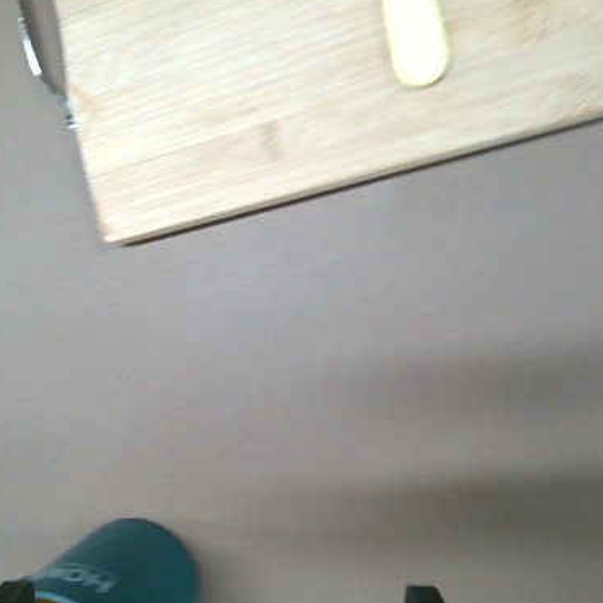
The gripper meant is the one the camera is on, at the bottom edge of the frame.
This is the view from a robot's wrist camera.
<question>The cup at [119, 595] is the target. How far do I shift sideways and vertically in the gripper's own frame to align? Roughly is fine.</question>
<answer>6 centimetres to the left / 6 centimetres down</answer>
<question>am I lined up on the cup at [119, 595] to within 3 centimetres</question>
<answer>no</answer>
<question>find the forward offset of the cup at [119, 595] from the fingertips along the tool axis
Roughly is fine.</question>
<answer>12 centimetres</answer>
